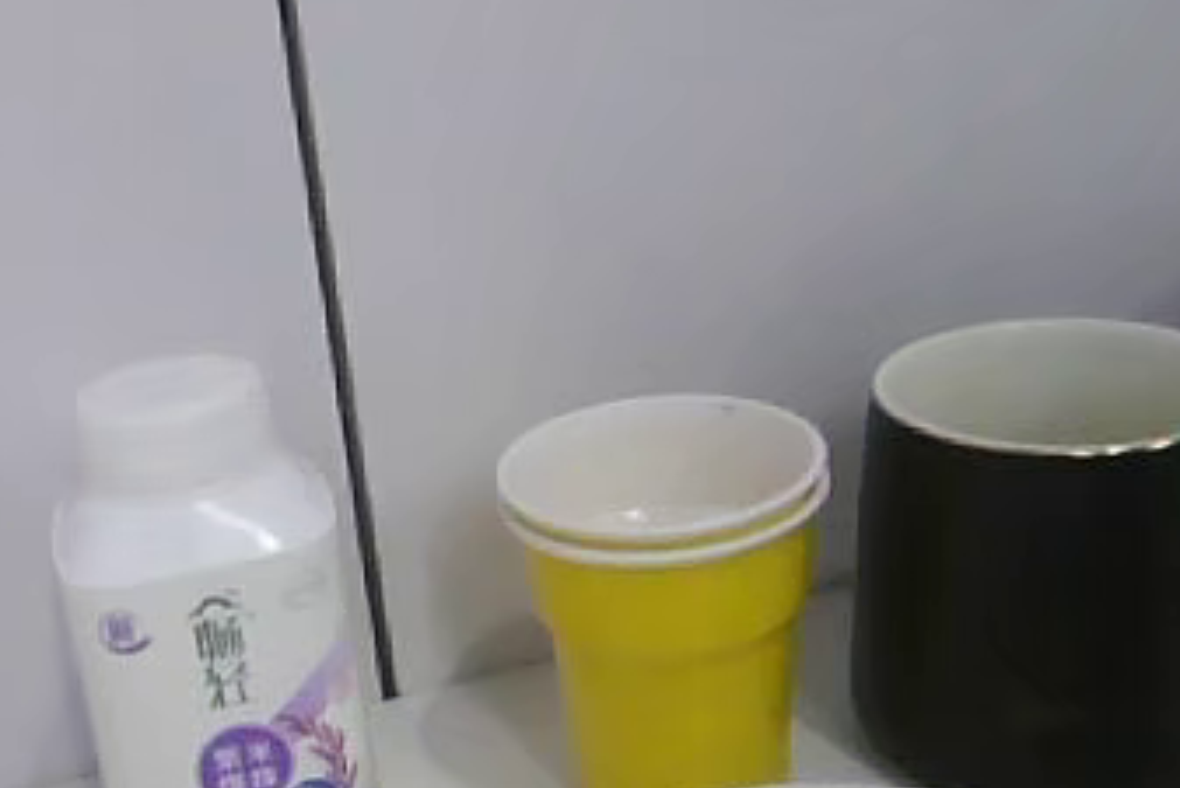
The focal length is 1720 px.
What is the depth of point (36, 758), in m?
0.44
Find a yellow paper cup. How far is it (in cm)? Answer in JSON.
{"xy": [674, 639], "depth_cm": 36.0}
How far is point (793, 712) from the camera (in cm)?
39.7
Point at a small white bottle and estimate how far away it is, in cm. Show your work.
Position in the image: (197, 551)
Opposite edges: (83, 673), (349, 631)
Apparent span = √((349 − 83)² + (673 − 631)²) = 269 px
Physical span ≈ 5.4 cm
Distance = focal length × physical span ÷ apparent span = 1720 × 5.4 ÷ 269 = 34.5 cm
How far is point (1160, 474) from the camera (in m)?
0.35
